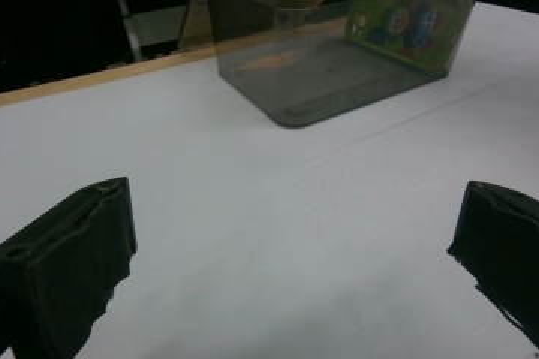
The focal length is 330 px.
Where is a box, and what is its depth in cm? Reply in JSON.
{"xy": [315, 62], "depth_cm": 25.9}
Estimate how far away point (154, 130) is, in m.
0.301
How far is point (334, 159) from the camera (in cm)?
25.9
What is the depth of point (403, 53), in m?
0.302
